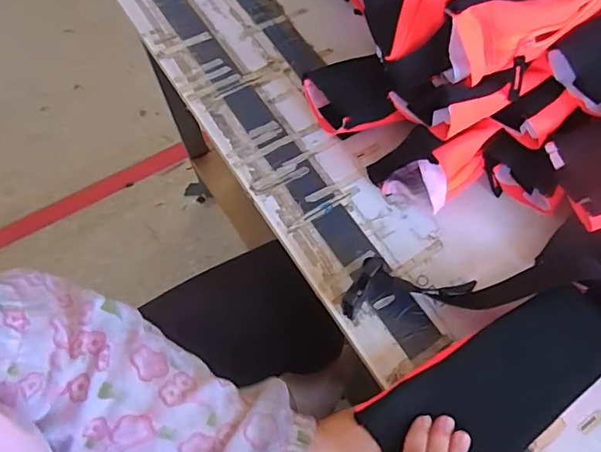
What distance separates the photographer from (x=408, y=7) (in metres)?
0.479

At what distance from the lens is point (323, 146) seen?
568 mm

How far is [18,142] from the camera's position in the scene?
149.1 centimetres

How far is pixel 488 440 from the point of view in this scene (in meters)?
0.401

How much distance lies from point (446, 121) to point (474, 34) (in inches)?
3.46

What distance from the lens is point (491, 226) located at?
50.8 cm

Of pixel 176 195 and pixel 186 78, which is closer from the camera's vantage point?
pixel 186 78

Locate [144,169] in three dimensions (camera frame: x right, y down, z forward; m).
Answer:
(-0.425, -0.162, 1.452)

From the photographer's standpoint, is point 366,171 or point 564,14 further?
point 366,171

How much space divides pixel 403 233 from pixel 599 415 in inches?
9.56

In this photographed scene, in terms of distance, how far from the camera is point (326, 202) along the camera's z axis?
0.537m

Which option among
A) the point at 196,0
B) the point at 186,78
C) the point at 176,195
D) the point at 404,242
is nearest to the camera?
the point at 404,242

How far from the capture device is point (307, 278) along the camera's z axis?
504 millimetres

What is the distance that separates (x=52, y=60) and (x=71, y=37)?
9.9 centimetres

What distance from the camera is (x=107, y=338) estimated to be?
367 millimetres

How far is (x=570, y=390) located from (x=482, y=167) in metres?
0.227

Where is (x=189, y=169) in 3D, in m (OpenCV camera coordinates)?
(-0.299, -0.158, 1.427)

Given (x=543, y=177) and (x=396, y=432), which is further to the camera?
(x=543, y=177)

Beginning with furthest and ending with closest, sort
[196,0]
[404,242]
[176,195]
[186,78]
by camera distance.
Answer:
[176,195]
[196,0]
[186,78]
[404,242]

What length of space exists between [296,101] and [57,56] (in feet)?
4.699

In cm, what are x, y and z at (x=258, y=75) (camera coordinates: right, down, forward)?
(-4.9, -18.8, 62.2)

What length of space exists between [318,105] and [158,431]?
364 mm

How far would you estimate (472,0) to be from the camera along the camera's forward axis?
16.80 inches
